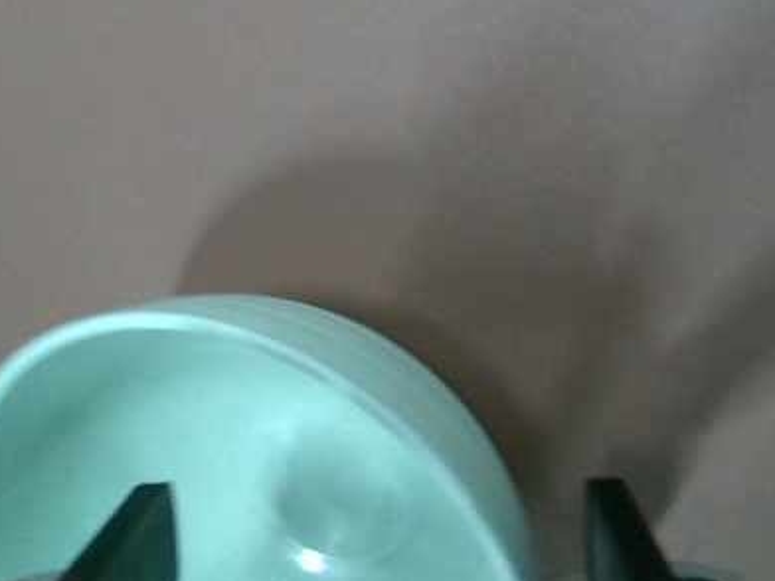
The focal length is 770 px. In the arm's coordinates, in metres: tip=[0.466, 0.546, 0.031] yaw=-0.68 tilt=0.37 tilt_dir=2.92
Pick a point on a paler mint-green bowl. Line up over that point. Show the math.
Paler mint-green bowl: pixel (356, 540)
Where the gripper would land: (410, 453)
Error right in the picture ≈ -0.014 m
Error up in the picture ≈ -0.026 m
Picture right, in the arm's axes = (cos(yaw), sin(yaw)) = (cos(-0.68), sin(-0.68)) = (0.778, -0.629)
Picture up, in the arm's axes = (-sin(yaw), cos(yaw)) = (0.629, 0.778)
Move = error right · picture right + error up · picture up = -0.014 · (0.778, -0.629) + (-0.026) · (0.629, 0.778) = (-0.027, -0.011) m
New position = tip + move = (0.466, 0.546) + (-0.027, -0.011) = (0.439, 0.535) m
Distance to move = √((-0.027)² + (-0.011)²) = 0.029 m
Lined up before the move (within 0.02 m)? 0.029 ≥ 0.02, so no
